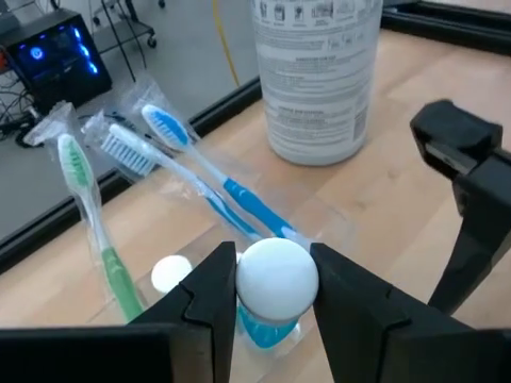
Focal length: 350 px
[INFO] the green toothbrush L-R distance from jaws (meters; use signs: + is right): -0.09
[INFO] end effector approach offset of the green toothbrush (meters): 0.06
